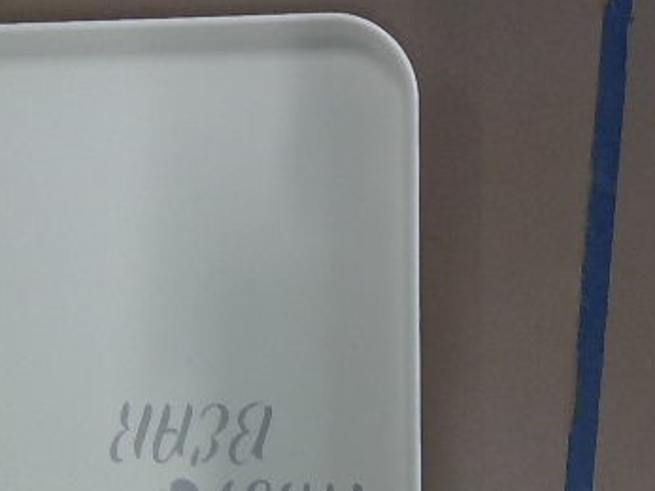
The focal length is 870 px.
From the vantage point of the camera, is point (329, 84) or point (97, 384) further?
point (97, 384)

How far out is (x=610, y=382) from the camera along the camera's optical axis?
1.057ft

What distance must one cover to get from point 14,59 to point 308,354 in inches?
6.62

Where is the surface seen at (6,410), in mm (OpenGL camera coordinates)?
(-129, -66, -365)

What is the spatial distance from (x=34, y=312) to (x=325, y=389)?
122 mm

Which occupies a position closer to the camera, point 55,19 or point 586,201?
point 586,201

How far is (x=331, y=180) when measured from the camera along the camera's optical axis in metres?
0.336

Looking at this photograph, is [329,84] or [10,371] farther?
[10,371]

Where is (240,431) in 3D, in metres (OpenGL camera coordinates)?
(-0.033, -0.072, -0.347)

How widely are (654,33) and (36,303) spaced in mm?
263

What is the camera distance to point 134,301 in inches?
13.91

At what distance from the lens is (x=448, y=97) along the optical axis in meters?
0.328

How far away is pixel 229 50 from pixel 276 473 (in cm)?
16.5

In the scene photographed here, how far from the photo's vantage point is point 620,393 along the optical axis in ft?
1.055

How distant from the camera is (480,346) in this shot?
330 millimetres

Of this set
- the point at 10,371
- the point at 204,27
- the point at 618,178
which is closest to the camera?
the point at 618,178

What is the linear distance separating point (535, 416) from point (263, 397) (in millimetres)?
104

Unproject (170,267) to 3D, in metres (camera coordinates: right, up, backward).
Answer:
(-0.062, -0.008, -0.350)

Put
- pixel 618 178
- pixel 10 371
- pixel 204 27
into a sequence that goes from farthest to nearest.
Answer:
pixel 10 371 → pixel 204 27 → pixel 618 178

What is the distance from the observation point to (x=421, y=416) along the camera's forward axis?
1.100 ft

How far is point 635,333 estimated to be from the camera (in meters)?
0.320

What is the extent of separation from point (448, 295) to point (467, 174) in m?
0.047

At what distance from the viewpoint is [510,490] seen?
1.084ft
